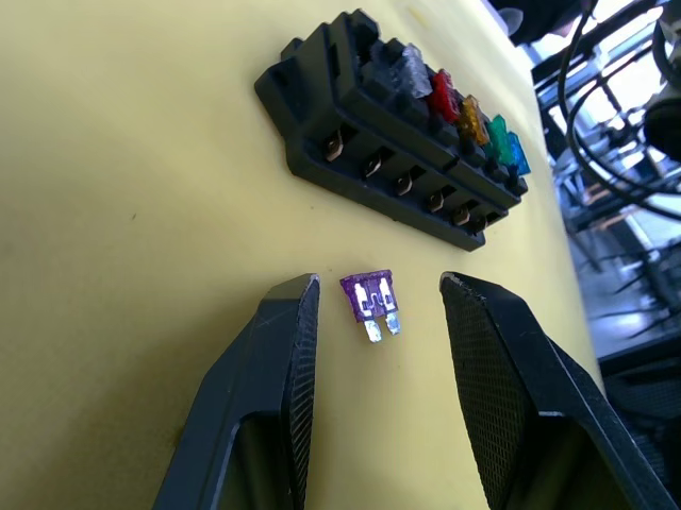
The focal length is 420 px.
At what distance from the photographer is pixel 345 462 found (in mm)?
93

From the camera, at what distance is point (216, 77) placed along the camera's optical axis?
0.120 metres

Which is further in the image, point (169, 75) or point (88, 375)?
point (169, 75)

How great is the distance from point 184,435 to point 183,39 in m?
0.104

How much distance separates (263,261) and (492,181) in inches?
4.02

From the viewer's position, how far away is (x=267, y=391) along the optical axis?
6.2 cm

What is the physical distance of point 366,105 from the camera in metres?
0.118

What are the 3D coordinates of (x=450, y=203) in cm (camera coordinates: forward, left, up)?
(16.6, -4.4, 1.9)

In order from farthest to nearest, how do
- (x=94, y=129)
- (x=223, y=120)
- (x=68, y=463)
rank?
(x=223, y=120) → (x=94, y=129) → (x=68, y=463)

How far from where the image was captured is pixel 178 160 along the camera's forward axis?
9.9 cm

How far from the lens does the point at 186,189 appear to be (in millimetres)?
97

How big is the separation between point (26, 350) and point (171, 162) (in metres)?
0.049

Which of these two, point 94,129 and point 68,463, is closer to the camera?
point 68,463

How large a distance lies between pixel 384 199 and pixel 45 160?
3.95 inches

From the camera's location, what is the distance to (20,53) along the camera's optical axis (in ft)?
0.269

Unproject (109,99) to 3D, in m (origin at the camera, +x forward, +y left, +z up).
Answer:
(0.091, 0.050, 0.033)

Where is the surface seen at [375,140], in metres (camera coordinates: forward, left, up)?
(0.128, -0.011, 0.034)

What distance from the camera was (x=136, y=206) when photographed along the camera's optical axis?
0.086m

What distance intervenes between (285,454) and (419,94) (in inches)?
4.17

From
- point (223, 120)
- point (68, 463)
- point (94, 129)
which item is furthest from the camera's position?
point (223, 120)

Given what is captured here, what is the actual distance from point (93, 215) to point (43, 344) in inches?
0.98

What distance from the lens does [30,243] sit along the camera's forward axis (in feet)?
0.230

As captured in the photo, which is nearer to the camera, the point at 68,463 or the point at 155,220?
the point at 68,463
